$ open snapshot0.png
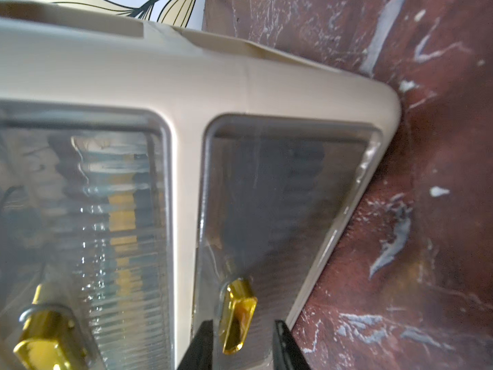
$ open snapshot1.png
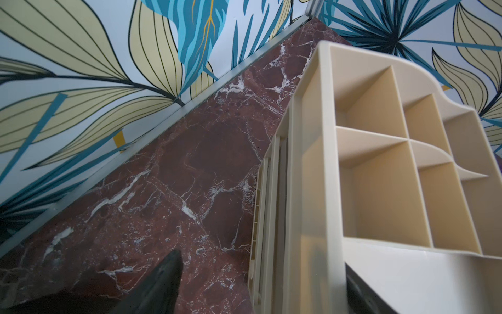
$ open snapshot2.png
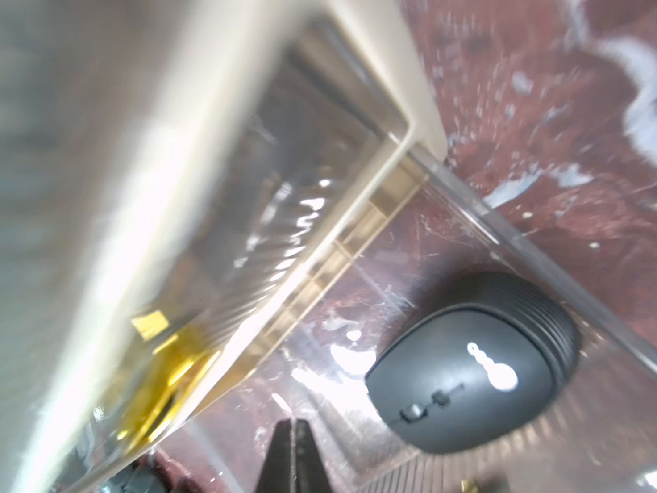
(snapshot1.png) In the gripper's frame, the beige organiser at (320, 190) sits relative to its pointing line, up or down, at 36 millimeters up.
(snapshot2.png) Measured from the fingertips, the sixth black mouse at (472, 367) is 82 millimeters away.
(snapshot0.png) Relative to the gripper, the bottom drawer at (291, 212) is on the right.
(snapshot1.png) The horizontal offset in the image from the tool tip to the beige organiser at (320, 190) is 34 millimeters to the right.
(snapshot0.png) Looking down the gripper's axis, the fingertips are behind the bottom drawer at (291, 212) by 21 millimeters.
